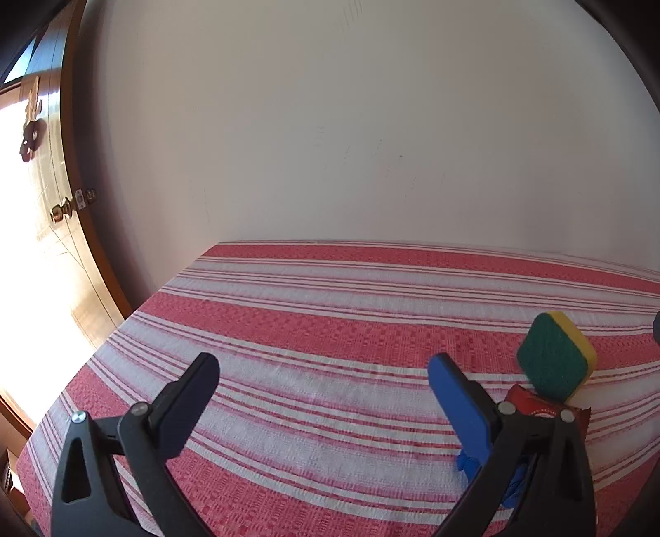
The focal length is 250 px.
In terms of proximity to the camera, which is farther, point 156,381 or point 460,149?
point 460,149

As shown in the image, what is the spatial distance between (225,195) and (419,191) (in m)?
0.356

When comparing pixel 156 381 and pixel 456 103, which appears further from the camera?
pixel 456 103

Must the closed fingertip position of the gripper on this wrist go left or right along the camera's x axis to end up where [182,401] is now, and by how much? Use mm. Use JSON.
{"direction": "left", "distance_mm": 48}

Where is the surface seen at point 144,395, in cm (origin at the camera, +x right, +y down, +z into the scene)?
(-17.4, 11.1, 18.4)

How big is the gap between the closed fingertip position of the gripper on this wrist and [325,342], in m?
0.103

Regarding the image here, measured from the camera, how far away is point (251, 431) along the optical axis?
0.516 feet

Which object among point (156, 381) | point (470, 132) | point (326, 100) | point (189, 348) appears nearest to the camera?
point (156, 381)

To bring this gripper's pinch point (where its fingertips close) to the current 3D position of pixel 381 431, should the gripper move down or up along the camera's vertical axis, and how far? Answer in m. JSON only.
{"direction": "down", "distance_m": 0.067}

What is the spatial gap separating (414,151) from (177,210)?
507 mm

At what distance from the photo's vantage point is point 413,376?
18.3 centimetres

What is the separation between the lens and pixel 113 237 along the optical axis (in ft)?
2.140

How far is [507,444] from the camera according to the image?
0.147 feet

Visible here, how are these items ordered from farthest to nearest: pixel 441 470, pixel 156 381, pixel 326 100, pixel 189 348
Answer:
pixel 326 100, pixel 189 348, pixel 156 381, pixel 441 470

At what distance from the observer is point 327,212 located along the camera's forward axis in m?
0.414

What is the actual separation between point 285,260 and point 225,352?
0.629 ft

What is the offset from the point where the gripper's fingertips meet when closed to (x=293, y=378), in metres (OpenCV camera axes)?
(-0.024, 0.045, 0.067)

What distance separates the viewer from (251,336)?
0.819ft

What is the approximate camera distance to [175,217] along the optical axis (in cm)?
52.0

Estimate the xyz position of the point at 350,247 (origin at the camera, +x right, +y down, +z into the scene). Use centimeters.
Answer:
(4.5, -5.5, 40.4)

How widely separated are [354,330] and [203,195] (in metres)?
0.424

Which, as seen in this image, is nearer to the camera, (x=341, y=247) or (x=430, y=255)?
(x=430, y=255)

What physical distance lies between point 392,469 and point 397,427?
32 mm

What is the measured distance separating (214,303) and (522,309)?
0.378 m

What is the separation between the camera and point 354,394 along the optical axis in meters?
0.178

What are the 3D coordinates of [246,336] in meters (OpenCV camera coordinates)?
(-0.078, 0.057, 0.249)

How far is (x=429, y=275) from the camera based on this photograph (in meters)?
0.304
